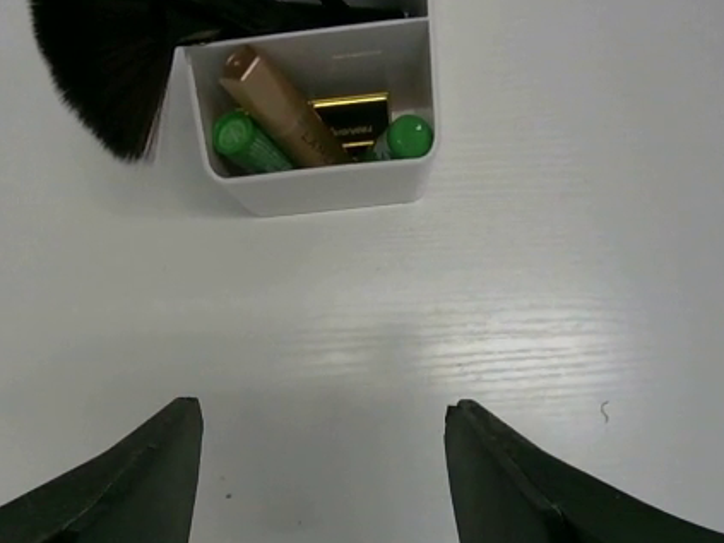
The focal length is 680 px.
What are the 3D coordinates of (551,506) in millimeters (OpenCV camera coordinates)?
(24, 30, 86)

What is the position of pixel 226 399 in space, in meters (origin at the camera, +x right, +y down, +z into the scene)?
(-0.067, 0.064, 0.328)

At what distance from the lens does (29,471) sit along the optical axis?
327 millimetres

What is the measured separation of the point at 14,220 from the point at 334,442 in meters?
0.202

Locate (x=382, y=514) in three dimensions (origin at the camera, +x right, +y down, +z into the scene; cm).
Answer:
(1.0, 11.7, 31.8)

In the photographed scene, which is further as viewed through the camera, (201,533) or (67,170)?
(67,170)

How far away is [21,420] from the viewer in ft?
1.084

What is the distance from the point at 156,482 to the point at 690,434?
286 millimetres

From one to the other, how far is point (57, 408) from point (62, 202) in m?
0.106

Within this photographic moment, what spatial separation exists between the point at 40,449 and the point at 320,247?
175 mm

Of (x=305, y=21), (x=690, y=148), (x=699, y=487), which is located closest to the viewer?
(x=305, y=21)

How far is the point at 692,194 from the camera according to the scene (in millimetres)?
334

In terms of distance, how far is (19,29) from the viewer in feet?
1.178

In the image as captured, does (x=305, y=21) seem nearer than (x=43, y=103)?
Yes

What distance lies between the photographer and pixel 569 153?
339 millimetres

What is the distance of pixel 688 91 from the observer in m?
0.341

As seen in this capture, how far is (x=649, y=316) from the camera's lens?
12.84 inches

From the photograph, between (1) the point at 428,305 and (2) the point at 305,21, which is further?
(1) the point at 428,305

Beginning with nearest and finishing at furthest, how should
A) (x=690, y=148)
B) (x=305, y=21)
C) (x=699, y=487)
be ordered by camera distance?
(x=305, y=21), (x=699, y=487), (x=690, y=148)

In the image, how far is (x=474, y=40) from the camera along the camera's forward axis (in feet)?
1.144

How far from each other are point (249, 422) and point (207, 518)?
0.051 metres

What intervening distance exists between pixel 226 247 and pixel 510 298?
14.3cm

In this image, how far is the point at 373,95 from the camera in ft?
1.043
